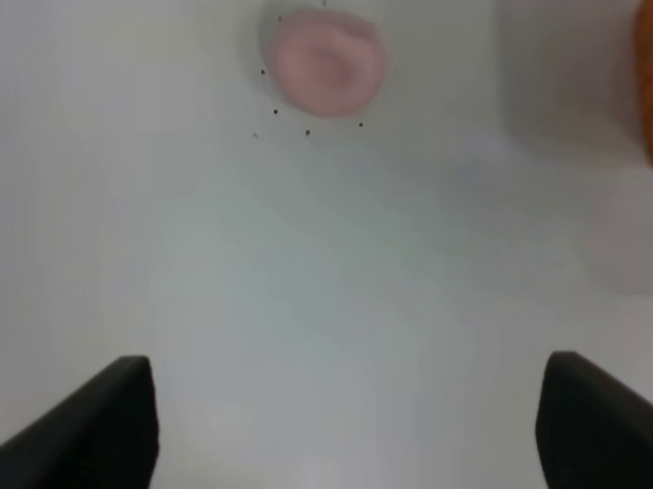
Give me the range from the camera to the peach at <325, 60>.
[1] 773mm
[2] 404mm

2

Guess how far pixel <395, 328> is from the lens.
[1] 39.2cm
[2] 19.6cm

1

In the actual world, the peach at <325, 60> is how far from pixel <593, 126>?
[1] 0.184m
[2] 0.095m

1

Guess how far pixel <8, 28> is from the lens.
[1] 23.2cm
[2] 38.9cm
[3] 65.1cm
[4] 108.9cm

2

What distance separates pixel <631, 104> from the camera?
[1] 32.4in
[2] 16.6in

2

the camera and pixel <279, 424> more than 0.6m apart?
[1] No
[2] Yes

1

